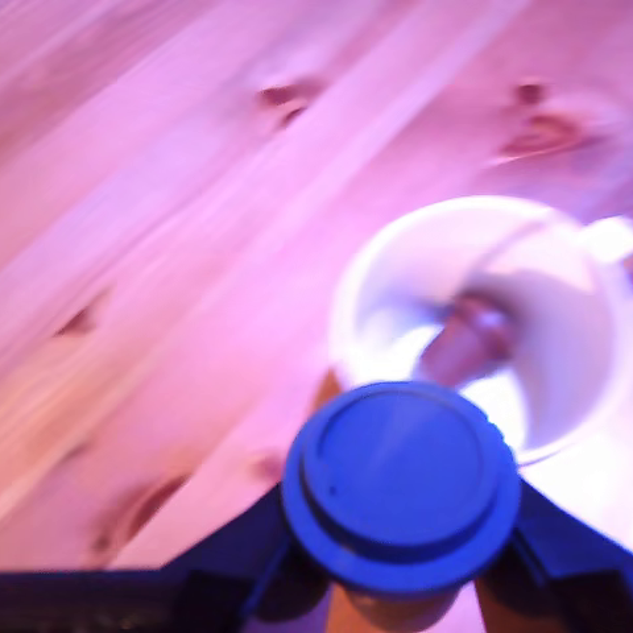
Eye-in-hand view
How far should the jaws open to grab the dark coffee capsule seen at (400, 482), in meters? 0.033 m
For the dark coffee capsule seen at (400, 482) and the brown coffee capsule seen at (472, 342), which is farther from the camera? the brown coffee capsule
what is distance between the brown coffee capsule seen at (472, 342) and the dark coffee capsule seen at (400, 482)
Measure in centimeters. 14.7 cm
